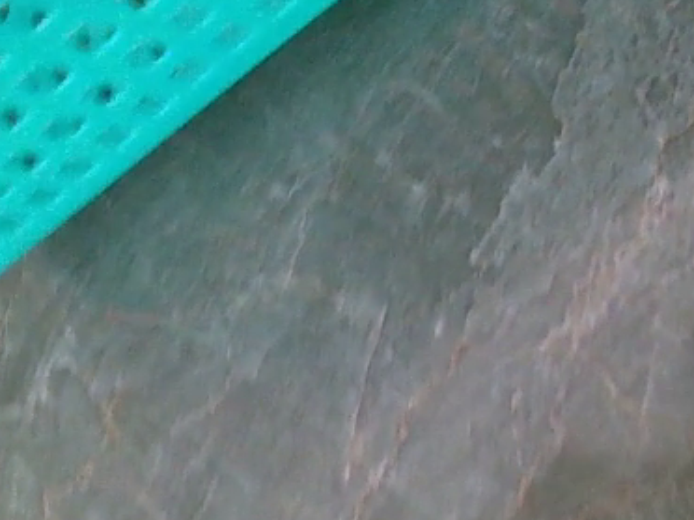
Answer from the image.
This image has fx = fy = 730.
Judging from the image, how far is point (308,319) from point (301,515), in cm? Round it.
I'd say 4 centimeters.

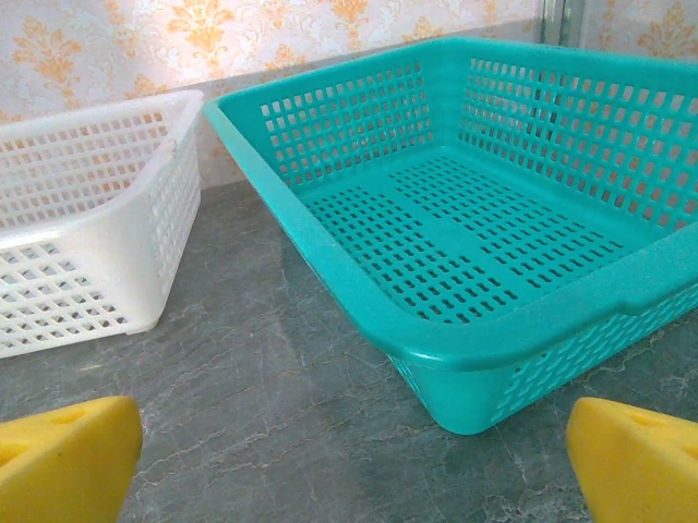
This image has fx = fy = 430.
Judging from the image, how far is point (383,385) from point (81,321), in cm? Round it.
I'd say 19 centimeters.

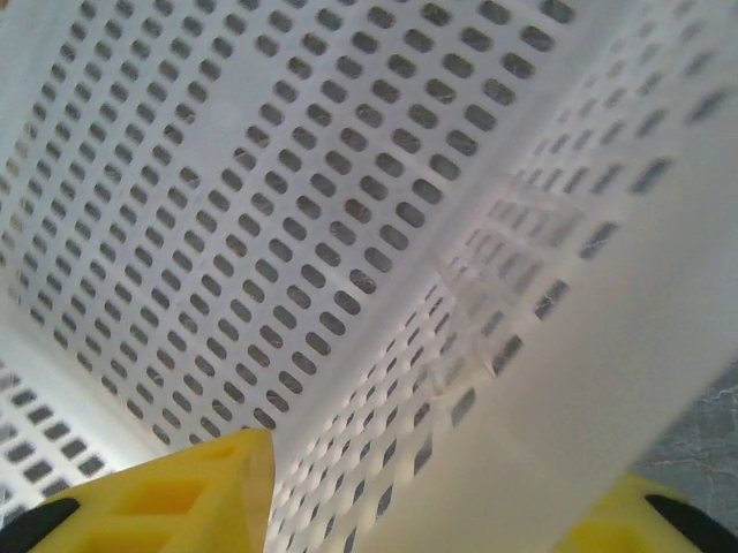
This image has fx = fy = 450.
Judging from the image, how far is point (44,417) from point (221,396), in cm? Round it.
I'd say 10 centimeters.

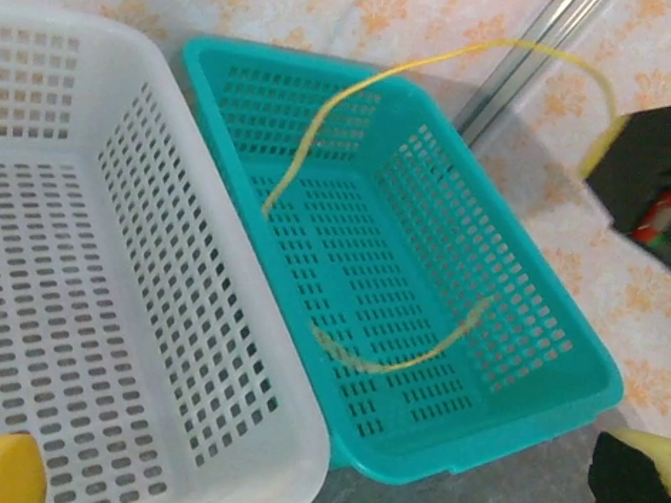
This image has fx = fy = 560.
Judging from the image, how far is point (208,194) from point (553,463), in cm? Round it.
I'd say 37 centimeters.

